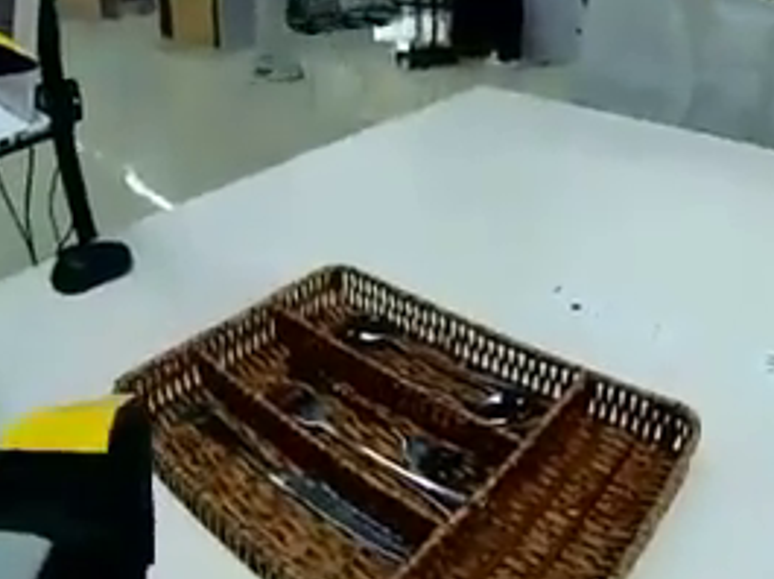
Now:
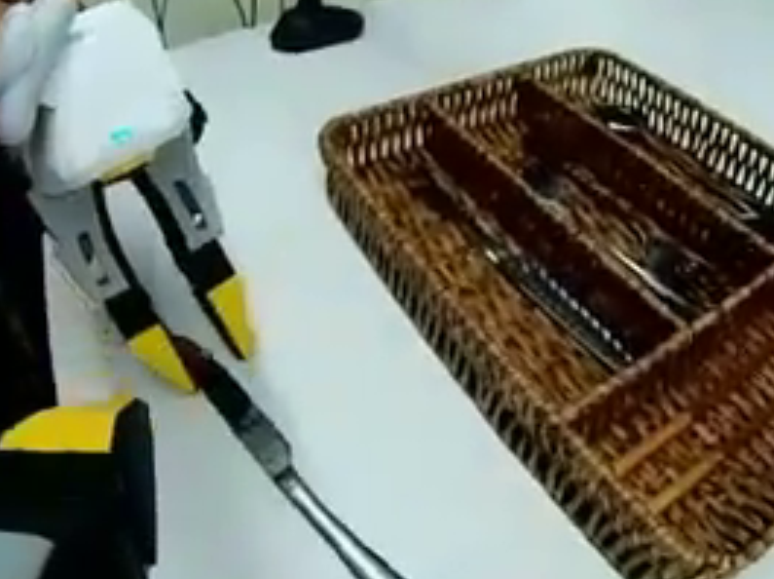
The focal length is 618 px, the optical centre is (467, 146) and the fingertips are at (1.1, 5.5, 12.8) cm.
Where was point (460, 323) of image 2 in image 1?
[263, 545]
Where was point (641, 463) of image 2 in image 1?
out of view
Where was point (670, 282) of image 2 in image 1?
[434, 474]
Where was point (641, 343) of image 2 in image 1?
[418, 534]
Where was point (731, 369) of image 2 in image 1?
[501, 539]
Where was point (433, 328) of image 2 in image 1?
[244, 551]
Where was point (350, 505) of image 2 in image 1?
out of view
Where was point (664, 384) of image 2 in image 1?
[444, 563]
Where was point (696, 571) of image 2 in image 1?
out of view
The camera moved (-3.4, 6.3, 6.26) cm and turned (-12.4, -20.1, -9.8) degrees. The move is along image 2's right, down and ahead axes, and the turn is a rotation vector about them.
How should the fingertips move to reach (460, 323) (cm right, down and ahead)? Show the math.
In image 1: (263, 545)
Lens distortion: too large to triangulate
Depth by eye ≈ 27.7 cm
Right of the camera ≈ -0.3 cm
Down from the camera ≈ 8.2 cm
Offset = (right, down, depth) - fingertips = (-0.3, 8.2, 27.7) - (1.1, 5.5, 12.8) = (-1.4, 2.7, 14.9) cm
Between the fingers? no
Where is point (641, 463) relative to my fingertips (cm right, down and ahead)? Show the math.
In image 1: out of view, so can't triangulate
Depth by eye ≈ 24.8 cm
Right of the camera ≈ 7.9 cm
Down from the camera ≈ 14.5 cm
Offset = (right, down, depth) - fingertips = (7.9, 14.5, 24.8) - (1.1, 5.5, 12.8) = (6.8, 9.0, 12.0) cm
Between the fingers? no
